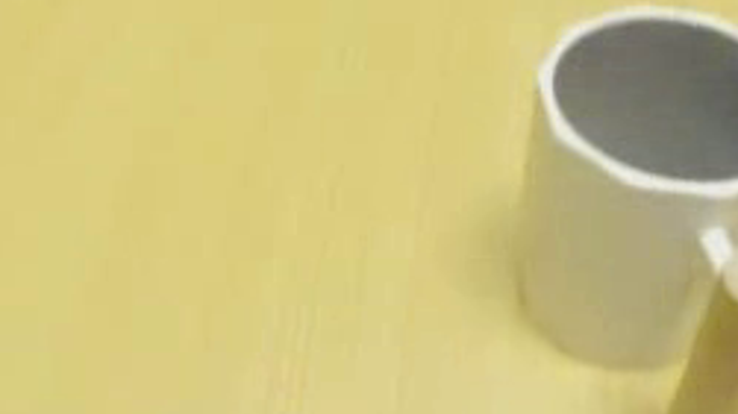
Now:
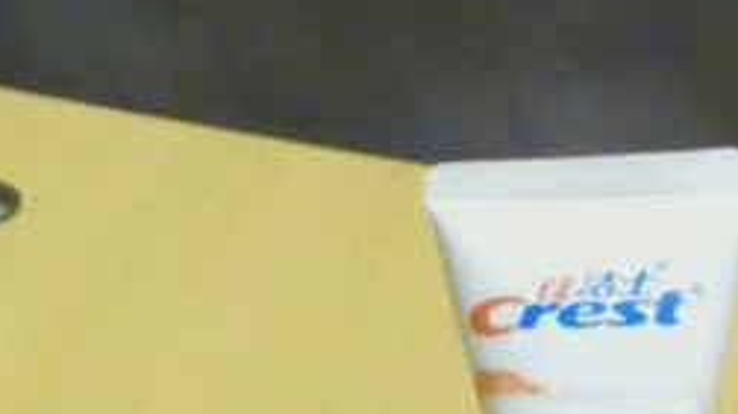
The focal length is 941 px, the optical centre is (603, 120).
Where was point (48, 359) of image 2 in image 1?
[36, 14]
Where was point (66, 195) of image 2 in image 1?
out of view
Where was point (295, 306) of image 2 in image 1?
out of view
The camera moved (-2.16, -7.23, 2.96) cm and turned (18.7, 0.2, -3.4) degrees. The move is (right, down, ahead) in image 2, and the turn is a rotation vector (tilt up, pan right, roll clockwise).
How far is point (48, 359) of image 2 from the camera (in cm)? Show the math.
Match in image 1: (36, 14)
Lens distortion: too large to triangulate
Estimated depth ≈ 38.2 cm
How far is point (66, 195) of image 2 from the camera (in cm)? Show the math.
Match in image 1: out of view, so can't triangulate
Estimated depth ≈ 51.4 cm
